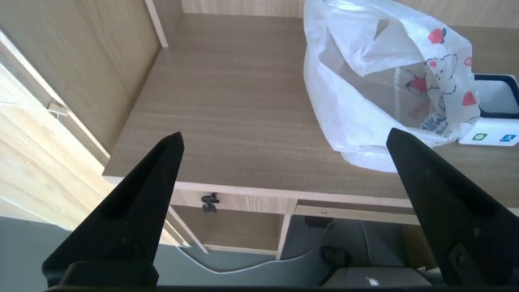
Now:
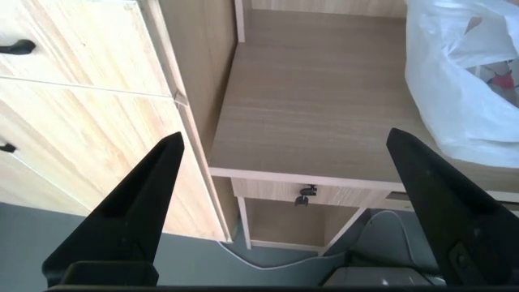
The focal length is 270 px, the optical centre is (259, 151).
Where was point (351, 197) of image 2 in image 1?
[263, 204]
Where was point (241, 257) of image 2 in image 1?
[198, 261]
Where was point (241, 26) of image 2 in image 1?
[160, 31]
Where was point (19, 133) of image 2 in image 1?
out of view
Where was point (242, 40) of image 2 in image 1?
[165, 45]
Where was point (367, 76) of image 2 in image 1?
[285, 80]
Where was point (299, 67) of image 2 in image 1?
[218, 72]
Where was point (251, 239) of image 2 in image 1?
[205, 244]
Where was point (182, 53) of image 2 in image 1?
[49, 63]
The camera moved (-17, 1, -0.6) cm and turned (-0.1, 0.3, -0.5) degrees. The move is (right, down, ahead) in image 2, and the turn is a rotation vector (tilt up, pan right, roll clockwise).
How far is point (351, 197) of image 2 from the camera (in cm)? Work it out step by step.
In image 1: (263, 204)
Lens distortion: small
Without the rotation = (263, 204) rotated by (0.1, -0.3, 0.5) degrees = (261, 204)
Parallax in x = 261 - 351 = -90 px
Pixels from centre = 261 - 259 = 2 px
Depth = (focal length * move right - pixels from centre * move ahead) / parallax = (270 * (-17) - 2 * (-0.6)) / (-90) = (-4590 - (-1.2)) / (-90) = -4588.8 / (-90) = 51.0 cm
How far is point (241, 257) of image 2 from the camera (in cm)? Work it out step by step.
In image 1: (198, 261)
Lens distortion: small
Without the rotation = (198, 261) rotated by (0.1, -0.3, 0.5) degrees = (196, 260)
Parallax in x = 196 - 241 = -45 px
Pixels from centre = 196 - 259 = -63 px
Depth = (focal length * move right - pixels from centre * move ahead) / parallax = (270 * (-17) - (-63) * (-0.6)) / (-45) = (-4590 - 37.8) / (-45) = -4627.8 / (-45) = 102.8 cm
